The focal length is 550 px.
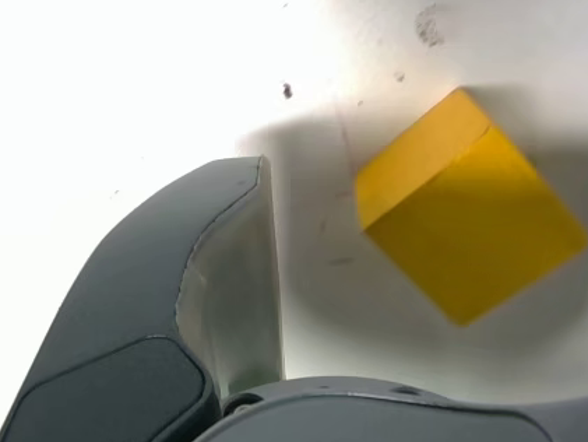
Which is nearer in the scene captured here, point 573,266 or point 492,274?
point 492,274

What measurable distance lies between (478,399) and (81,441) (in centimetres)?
17.9

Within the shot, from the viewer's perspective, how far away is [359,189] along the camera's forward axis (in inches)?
6.32

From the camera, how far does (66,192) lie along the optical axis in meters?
0.180

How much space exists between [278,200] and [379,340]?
0.213ft

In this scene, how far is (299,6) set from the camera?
0.151m

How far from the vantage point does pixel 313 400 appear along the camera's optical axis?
2.44 inches

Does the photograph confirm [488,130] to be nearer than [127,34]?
Yes

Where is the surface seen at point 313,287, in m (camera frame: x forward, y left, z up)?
(0.191, -0.007, -0.023)

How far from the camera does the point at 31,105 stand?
0.167 m

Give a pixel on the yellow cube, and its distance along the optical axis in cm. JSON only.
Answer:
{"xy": [467, 206], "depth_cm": 13.3}

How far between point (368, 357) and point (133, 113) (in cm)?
11.9

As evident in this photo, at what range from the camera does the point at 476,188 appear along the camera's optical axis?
0.131m

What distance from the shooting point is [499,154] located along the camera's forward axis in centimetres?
12.8

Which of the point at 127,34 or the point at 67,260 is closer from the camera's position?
the point at 127,34

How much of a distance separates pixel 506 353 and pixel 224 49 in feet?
0.468

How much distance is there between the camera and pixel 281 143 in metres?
0.169

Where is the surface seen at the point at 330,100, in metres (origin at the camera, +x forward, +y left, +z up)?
(0.162, -0.011, 0.036)
